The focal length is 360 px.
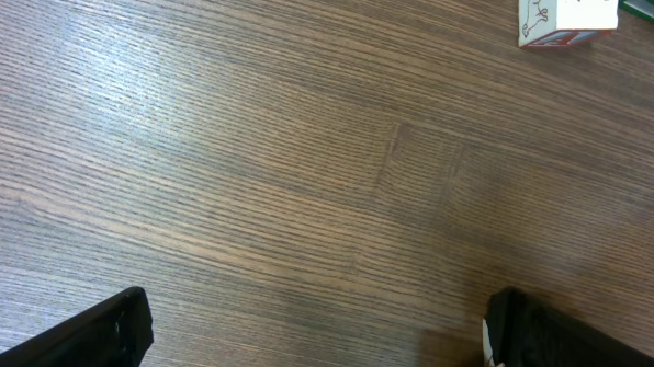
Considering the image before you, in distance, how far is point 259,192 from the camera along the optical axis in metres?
0.180

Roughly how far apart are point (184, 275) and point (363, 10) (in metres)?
0.162

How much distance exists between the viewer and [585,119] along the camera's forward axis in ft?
0.641

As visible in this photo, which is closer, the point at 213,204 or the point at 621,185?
the point at 213,204

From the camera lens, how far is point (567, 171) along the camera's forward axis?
0.646 feet

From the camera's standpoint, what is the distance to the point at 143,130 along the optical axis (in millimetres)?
172

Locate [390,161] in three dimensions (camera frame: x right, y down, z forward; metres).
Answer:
(0.033, -0.011, 0.186)

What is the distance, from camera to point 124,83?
0.557 feet

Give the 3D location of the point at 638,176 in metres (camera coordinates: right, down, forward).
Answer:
(0.178, -0.004, 0.201)

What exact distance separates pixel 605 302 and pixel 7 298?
319 millimetres

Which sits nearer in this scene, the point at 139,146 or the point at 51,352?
the point at 51,352

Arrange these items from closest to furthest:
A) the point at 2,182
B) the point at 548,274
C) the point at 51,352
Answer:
the point at 51,352 < the point at 2,182 < the point at 548,274

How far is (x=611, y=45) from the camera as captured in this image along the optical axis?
194 mm

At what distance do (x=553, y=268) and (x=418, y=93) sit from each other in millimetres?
126

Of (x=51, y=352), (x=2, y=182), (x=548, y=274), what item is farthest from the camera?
(x=548, y=274)

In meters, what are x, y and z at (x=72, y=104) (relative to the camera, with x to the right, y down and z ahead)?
(-0.121, -0.038, 0.168)

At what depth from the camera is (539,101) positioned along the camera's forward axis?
192mm

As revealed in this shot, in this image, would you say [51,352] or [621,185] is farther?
[621,185]

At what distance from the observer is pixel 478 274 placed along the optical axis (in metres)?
0.196

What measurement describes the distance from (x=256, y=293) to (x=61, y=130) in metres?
0.123

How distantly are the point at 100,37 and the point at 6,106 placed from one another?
0.055 metres

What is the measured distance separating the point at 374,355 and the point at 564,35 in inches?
7.45

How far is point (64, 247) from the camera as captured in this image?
0.173 m
